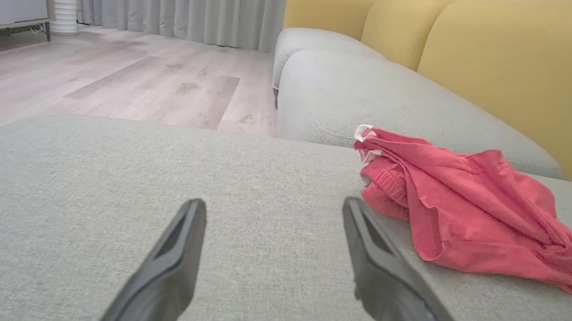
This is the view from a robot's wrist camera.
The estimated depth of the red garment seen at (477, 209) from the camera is 27.2 centimeters.
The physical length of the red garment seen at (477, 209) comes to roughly 15.9 centimeters.
